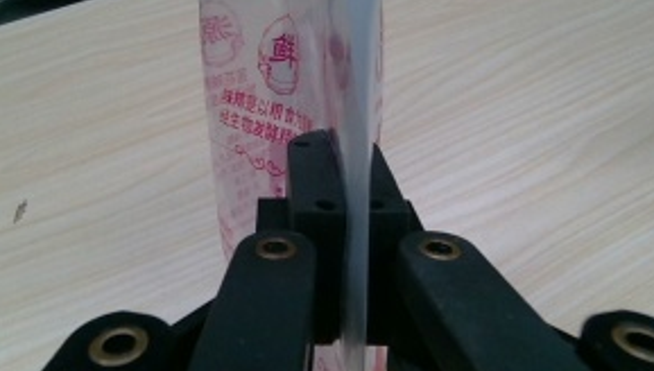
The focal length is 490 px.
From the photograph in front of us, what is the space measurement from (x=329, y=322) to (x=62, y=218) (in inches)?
9.67

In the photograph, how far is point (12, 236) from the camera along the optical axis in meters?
0.269

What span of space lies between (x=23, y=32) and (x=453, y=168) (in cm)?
36.0

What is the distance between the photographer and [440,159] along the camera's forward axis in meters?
0.302

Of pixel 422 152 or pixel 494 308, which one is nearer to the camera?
pixel 494 308

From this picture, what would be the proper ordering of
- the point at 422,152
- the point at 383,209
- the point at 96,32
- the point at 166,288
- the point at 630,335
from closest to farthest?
the point at 630,335, the point at 383,209, the point at 166,288, the point at 422,152, the point at 96,32

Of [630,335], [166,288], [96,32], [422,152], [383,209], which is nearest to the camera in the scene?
[630,335]

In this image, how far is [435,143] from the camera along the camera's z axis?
12.23 inches

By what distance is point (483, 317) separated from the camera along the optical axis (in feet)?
0.204

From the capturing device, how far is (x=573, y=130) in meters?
0.316

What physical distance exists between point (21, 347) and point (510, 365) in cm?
25.2

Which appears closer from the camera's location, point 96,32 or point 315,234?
point 315,234

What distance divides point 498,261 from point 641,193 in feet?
0.322

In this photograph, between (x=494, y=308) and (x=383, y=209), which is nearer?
(x=494, y=308)

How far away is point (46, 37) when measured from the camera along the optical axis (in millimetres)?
385

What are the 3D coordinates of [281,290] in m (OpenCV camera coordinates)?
(-0.006, 0.014, 0.066)

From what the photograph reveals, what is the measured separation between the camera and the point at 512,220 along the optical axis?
0.275 m

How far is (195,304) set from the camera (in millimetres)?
245

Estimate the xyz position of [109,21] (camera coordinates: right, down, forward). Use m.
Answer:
(-0.182, -0.138, 0.397)

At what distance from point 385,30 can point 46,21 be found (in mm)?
285

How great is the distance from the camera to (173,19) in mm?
398

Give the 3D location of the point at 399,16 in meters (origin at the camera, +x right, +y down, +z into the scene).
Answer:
(0.057, -0.135, 0.394)

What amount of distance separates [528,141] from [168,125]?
9.07 inches
